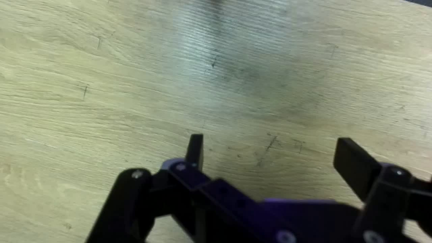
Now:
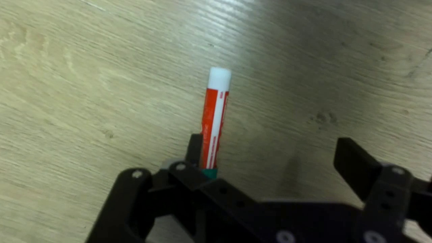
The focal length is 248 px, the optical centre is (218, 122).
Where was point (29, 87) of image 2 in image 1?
[16, 203]
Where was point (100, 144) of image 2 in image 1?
[64, 234]
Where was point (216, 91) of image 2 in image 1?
hidden
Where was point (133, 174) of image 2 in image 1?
on the gripper
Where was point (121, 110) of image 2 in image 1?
[75, 210]
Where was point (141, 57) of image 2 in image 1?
[83, 176]
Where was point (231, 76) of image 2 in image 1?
hidden
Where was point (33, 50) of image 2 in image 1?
[16, 180]
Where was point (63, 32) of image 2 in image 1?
[33, 167]
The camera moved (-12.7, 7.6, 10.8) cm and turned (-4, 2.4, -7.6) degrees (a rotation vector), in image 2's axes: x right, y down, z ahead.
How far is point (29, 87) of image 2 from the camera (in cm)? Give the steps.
Same point in image 1: (16, 203)
Lens distortion: small
Without the rotation = (16, 203) rotated by (4, -2.4, 7.6) degrees = (-6, 158)
Disparity in y = 158 - 87 = 71 px
Pixels from centre = 158 - 122 = 36 px
Depth = (focal length * move down - pixels from centre * move ahead) / disparity = (248 * 7.6 - 36 * 10.8) / 71 = (1884.8 - 388.8) / 71 = 1496 / 71 = 21.1 cm
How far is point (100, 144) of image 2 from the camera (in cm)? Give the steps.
Same point in image 1: (64, 234)
Lens distortion: small
Without the rotation = (64, 234) rotated by (4, -2.4, 7.6) degrees = (41, 195)
Disparity in x = 41 - 100 = -59 px
Pixels from centre = 41 - 218 = -177 px
Depth = (focal length * move right - pixels from centre * move ahead) / disparity = (248 * (-12.7) - (-177) * 10.8) / (-59) = (-3149.6 - (-1911.6)) / (-59) = -1238 / (-59) = 21.0 cm
